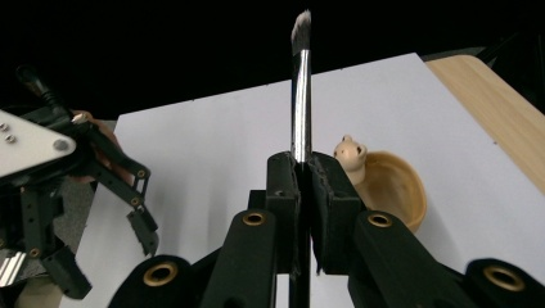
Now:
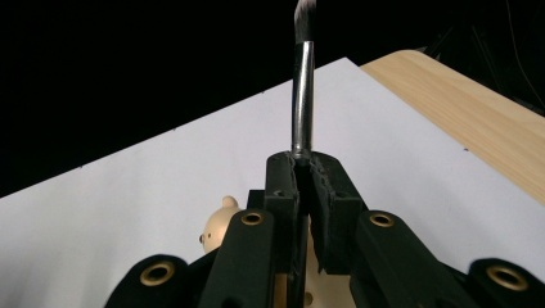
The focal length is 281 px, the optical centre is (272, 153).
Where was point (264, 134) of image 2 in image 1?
[341, 102]
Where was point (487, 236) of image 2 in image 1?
[492, 198]
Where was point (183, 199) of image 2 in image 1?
[277, 138]
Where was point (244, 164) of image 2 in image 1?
[325, 122]
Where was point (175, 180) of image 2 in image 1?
[270, 123]
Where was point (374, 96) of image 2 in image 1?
[433, 90]
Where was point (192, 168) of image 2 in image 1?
[283, 117]
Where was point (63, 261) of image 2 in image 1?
[191, 162]
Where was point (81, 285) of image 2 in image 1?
[208, 179]
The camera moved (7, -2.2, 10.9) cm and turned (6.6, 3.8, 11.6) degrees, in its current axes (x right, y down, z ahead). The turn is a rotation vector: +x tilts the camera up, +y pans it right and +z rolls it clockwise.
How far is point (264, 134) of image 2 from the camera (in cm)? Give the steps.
Match in image 1: (341, 102)
Lens distortion: small
Corrected for the turn = (341, 102) rotated by (-6.6, -3.8, -11.6) degrees = (313, 125)
Disparity in x = 313 - 264 = 49 px
Pixels from centre = 313 - 272 = 41 px
Depth = (focal length * move right - pixels from centre * move ahead) / disparity = (281 * 7 - 41 * 10.9) / 49 = (1967 - 446.9) / 49 = 1520.1 / 49 = 31.0 cm
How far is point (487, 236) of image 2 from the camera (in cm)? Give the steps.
Match in image 1: (492, 198)
Lens distortion: small
Corrected for the turn = (492, 198) rotated by (-6.6, -3.8, -11.6) degrees = (474, 186)
Disparity in y = 186 - 236 = -50 px
Pixels from centre = 186 - 153 = 33 px
Depth = (focal length * move down - pixels from centre * move ahead) / disparity = (281 * (-2.2) - 33 * 10.9) / (-50) = (-618.2 - 359.7) / (-50) = -977.9 / (-50) = 19.6 cm
